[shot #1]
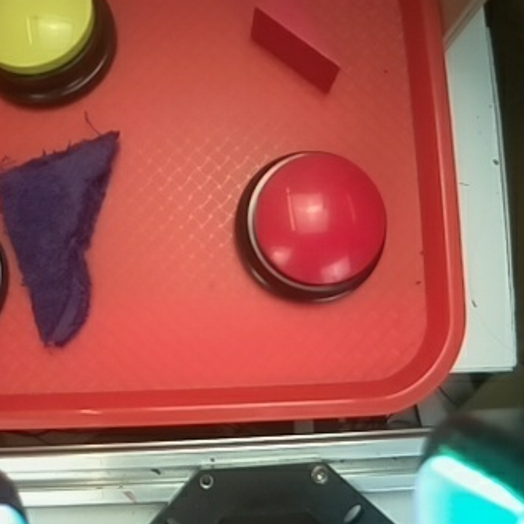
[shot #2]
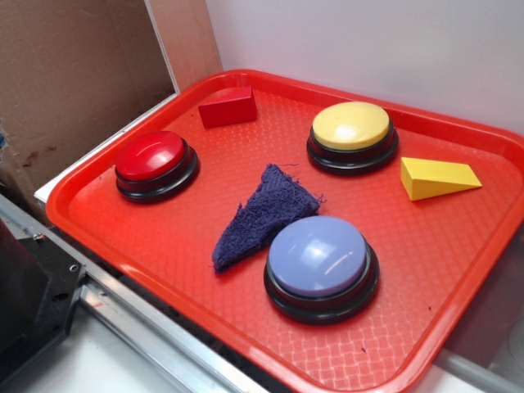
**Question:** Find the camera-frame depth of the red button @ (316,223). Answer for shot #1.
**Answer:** ~282 mm

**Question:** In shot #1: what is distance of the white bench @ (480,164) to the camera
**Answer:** ~328 mm

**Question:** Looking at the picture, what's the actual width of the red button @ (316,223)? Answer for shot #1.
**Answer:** ~78 mm

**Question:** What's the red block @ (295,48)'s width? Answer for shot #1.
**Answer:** ~30 mm

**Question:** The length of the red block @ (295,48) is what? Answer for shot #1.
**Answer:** ~58 mm

